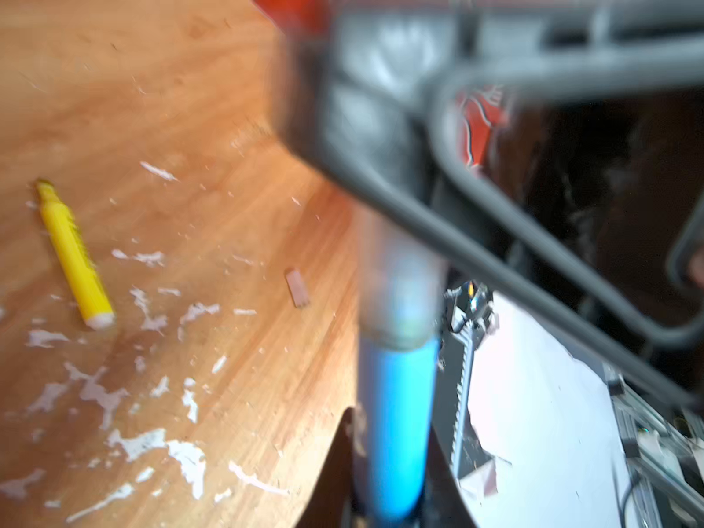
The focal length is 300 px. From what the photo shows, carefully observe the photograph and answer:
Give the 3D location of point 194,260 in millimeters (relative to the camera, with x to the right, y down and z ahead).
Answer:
(-144, -4, 290)

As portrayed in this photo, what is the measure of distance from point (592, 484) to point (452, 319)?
313mm

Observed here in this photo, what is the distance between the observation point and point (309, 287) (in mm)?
335

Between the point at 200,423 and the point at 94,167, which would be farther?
the point at 94,167

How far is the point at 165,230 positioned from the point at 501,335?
470 mm

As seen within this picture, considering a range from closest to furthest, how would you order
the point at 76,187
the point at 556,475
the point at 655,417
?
the point at 76,187 < the point at 556,475 < the point at 655,417

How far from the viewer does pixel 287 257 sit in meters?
0.339

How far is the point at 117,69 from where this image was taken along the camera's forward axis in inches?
13.30

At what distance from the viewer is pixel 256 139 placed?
0.392 meters

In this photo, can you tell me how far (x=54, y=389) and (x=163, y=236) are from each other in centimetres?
12.6

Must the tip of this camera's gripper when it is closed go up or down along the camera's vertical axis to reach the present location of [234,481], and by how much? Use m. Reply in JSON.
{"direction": "down", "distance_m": 0.103}

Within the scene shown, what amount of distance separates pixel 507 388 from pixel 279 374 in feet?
1.092

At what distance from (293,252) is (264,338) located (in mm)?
97

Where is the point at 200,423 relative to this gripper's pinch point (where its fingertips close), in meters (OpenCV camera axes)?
(-0.121, 0.065, 0.145)

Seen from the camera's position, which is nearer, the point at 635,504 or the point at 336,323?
the point at 336,323

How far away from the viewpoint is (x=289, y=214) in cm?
36.6

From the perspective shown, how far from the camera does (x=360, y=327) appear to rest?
0.048m

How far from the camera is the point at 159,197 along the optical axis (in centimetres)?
30.0

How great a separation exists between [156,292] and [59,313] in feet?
0.185

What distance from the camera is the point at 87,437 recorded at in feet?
0.691

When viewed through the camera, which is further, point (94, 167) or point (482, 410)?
point (482, 410)

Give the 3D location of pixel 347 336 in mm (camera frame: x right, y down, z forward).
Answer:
(-3, 74, 332)

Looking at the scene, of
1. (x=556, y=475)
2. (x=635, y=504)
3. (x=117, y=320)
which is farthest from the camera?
(x=635, y=504)

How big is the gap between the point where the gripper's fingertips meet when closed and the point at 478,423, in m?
0.339

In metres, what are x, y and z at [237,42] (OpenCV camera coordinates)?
(-0.173, -0.316, 0.459)

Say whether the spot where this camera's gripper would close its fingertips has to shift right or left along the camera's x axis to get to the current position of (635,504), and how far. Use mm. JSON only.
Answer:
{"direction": "right", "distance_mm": 444}

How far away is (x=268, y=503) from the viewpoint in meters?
0.237
